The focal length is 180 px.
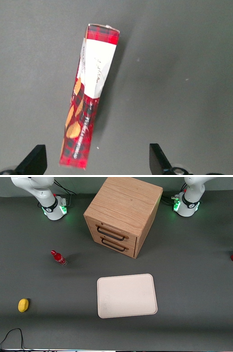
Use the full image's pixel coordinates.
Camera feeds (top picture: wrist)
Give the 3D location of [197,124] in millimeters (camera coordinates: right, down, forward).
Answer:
(188, 86, 416)

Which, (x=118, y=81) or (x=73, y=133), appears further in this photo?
(x=118, y=81)

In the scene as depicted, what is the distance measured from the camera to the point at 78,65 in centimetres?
32.9

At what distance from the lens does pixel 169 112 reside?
15.55 inches

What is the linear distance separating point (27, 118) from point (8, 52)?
0.432ft

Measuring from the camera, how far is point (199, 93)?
39.6 centimetres

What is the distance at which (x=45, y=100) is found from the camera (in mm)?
340

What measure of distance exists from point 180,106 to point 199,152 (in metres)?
0.142

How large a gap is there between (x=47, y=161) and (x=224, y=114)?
41.9cm

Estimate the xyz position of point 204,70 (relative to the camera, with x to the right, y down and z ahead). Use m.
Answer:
(0.187, -0.037, 0.382)

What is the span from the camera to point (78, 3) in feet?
1.003

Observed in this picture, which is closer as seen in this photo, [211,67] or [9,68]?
[9,68]

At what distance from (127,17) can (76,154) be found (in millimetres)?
252

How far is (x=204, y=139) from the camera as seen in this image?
0.431 metres

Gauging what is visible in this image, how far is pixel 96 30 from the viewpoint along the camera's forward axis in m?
0.230

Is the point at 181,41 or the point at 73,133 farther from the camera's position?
the point at 181,41

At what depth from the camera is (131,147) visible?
40.3cm
